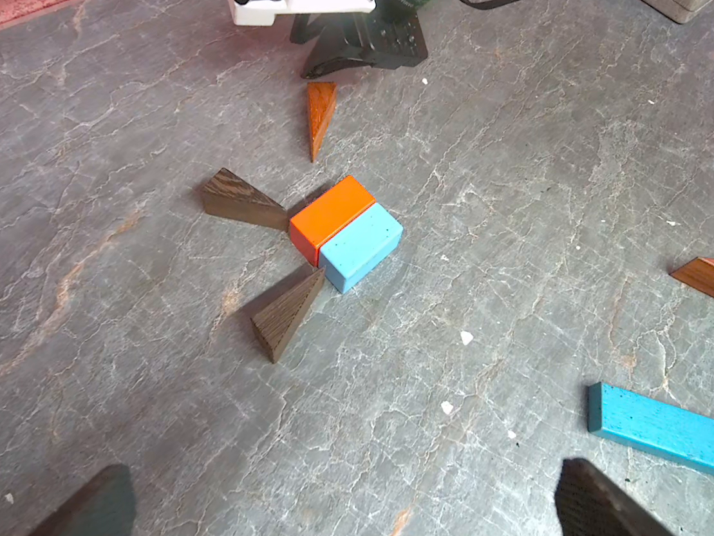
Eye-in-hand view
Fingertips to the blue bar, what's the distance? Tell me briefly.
The gap is 28.0 centimeters.
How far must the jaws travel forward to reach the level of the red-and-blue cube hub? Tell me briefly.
Close to 21.2 centimeters.
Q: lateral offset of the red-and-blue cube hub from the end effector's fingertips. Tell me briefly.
That's 0.1 centimeters to the left.
